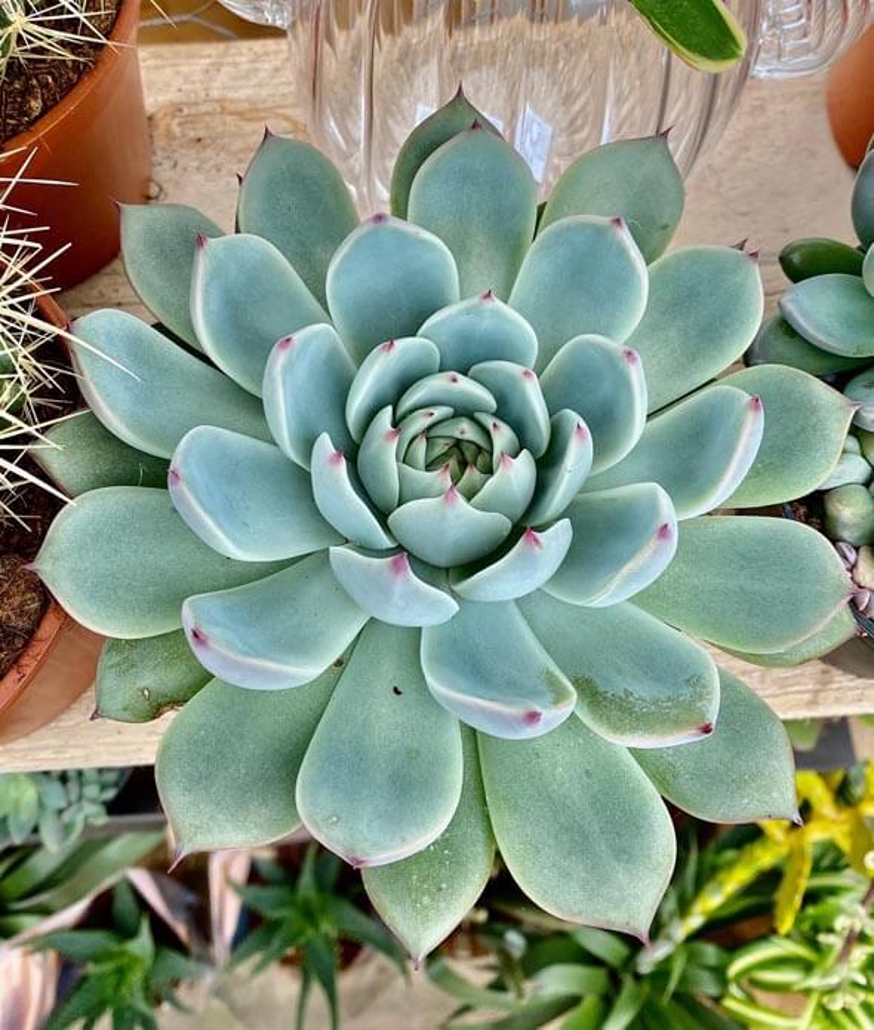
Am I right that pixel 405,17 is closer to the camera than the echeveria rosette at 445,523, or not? no
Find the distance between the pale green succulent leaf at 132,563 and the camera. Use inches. around 15.5 in
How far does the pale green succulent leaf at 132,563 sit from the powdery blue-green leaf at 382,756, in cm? around 7.4 cm
